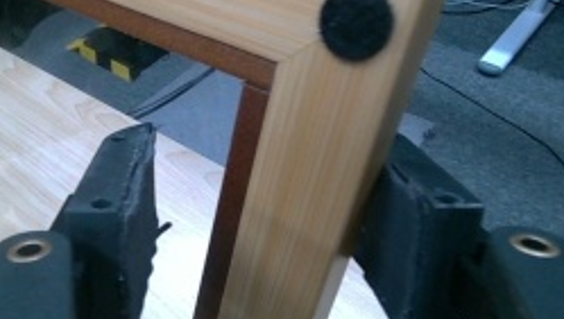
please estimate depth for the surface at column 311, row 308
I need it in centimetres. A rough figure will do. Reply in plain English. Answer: The surface at column 311, row 308 sits 8 cm from the camera.
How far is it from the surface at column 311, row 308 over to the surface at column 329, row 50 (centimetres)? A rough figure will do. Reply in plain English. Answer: The distance of the surface at column 311, row 308 from the surface at column 329, row 50 is about 4 cm.
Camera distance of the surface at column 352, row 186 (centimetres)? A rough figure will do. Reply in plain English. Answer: The estimated depth of the surface at column 352, row 186 from the camera is 7 cm.
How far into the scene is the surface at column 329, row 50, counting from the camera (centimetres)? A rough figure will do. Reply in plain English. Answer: The surface at column 329, row 50 lies at roughly 6 cm from the camera.
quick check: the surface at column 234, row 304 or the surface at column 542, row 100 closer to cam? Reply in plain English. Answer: Between the surface at column 542, row 100 and the surface at column 234, row 304, the nearer to the camera turns out to be the surface at column 234, row 304.
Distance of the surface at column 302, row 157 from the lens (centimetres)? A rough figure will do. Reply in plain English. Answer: The camera sees the surface at column 302, row 157 at a depth of 7 cm.
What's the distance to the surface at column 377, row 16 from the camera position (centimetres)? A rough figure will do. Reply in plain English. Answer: The surface at column 377, row 16 appears at a camera distance of 6 cm.
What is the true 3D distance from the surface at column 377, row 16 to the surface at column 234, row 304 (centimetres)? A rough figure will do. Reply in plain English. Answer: Between the surface at column 377, row 16 and the surface at column 234, row 304, the distance is 5 cm.
